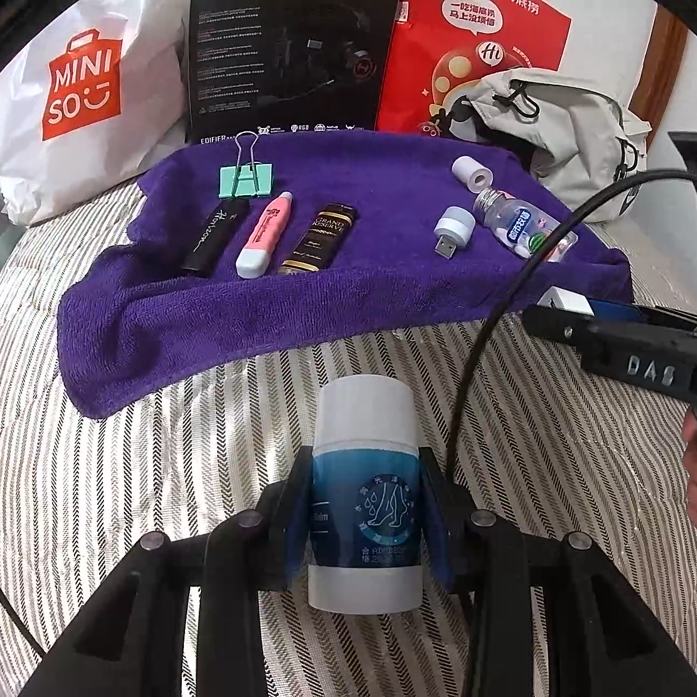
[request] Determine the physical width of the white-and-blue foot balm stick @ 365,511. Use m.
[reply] roughly 0.032 m
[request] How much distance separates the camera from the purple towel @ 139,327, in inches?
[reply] roughly 4.4 in
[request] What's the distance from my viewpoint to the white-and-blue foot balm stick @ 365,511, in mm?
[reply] roughly 86 mm
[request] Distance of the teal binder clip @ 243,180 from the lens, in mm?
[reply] roughly 209 mm
